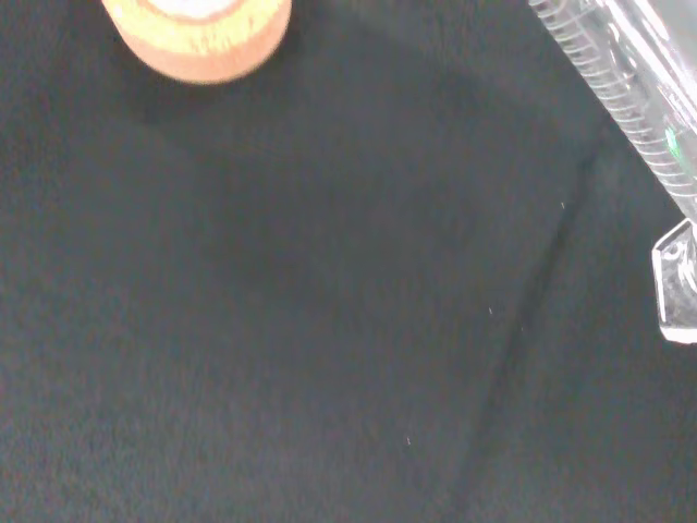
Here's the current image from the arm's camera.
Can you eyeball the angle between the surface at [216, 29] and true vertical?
approx. 56°

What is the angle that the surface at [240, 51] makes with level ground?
approx. 82°

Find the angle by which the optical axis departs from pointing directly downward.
approx. 9°

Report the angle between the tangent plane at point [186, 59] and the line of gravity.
approx. 4°

